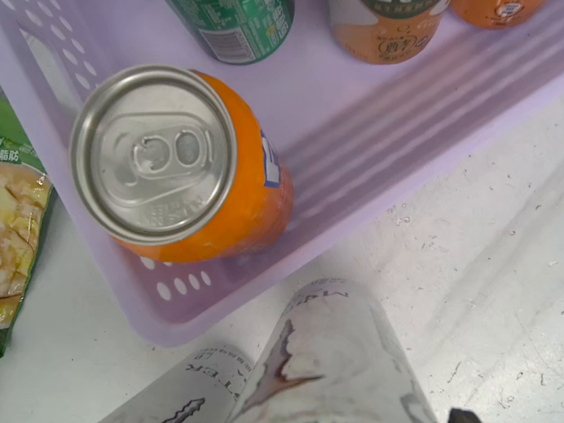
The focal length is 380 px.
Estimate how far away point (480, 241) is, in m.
0.221
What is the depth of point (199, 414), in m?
0.151
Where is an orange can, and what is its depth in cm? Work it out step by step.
Location: (181, 175)
Edge pixels: (96, 218), (257, 121)
Size in pixels = sqrt((257 - 96)^2 + (218 - 121)^2) = 188 px
Actual size ≈ 5.9 cm
Depth = focal length * actual size / size in pixels = 380 * 5.9 / 188 = 11.9 cm
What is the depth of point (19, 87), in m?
0.158
